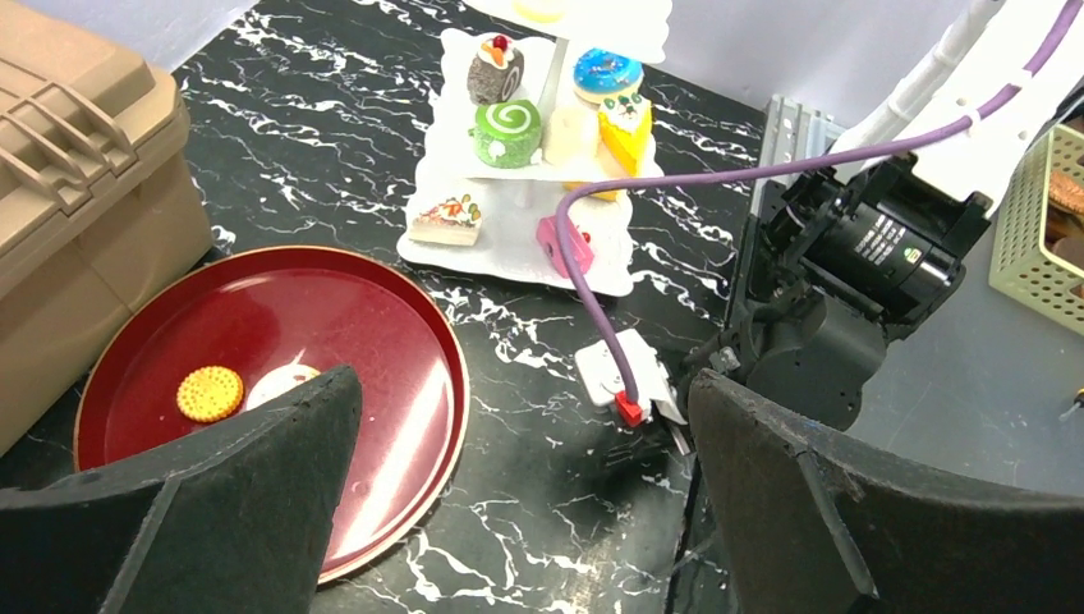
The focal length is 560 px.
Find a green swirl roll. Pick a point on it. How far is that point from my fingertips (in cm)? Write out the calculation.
Where the fingertips would meet: at (523, 378), depth ≈ 14.9 cm
Green swirl roll: at (509, 128), depth ≈ 46.3 cm
Forward = object depth - fingertip depth = 46.3 - 14.9 = 31.4 cm
Right of the fingertips ≈ -1.7 cm
Down from the fingertips ≈ -17.2 cm
Distance = sqrt(forward^2 + right^2 + down^2) = sqrt(31.4^2 + (-1.7)^2 + (-17.2)^2) = 35.8 cm
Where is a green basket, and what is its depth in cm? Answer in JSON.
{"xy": [1038, 218], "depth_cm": 67.9}
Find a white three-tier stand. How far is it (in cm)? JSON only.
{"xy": [511, 243], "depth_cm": 60.1}
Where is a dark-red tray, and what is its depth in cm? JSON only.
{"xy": [384, 320], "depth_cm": 53.2}
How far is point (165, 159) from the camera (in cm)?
39.6
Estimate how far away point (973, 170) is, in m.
0.298
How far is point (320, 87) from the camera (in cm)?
67.6
